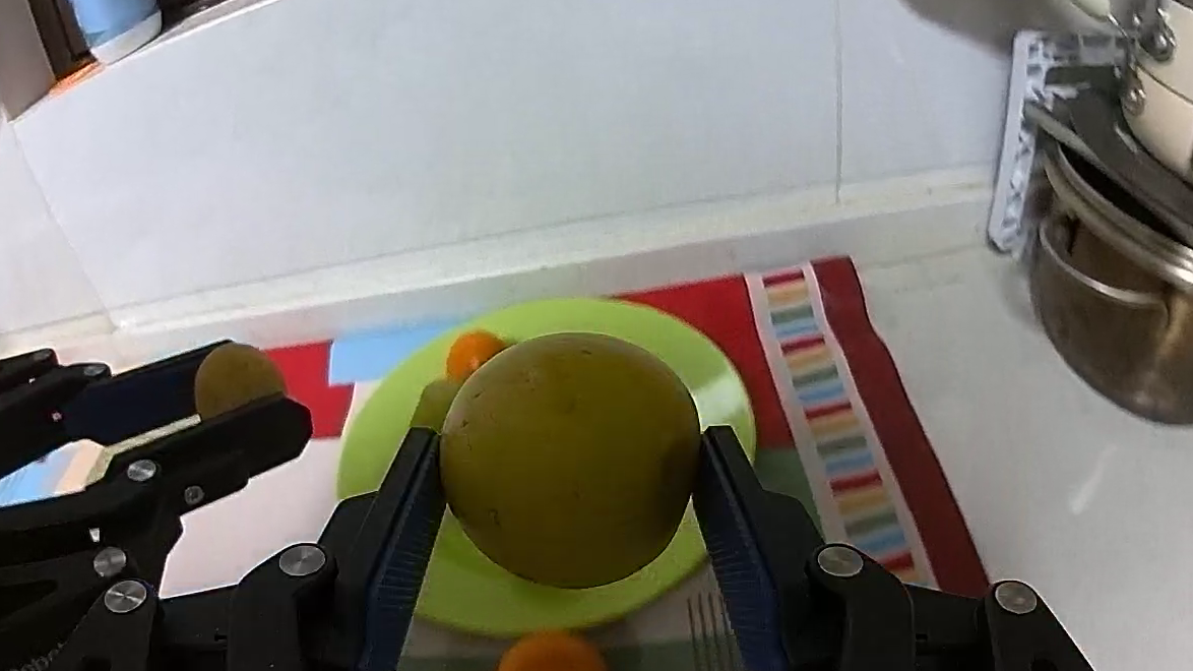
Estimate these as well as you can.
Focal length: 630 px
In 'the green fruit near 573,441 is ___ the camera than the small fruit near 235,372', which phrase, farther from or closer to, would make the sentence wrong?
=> farther from
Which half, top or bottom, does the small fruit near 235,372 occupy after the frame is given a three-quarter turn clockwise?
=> bottom
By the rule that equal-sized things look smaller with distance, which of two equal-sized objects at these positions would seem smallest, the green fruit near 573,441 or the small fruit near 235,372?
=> the small fruit
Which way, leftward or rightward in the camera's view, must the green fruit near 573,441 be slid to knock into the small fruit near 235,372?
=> leftward
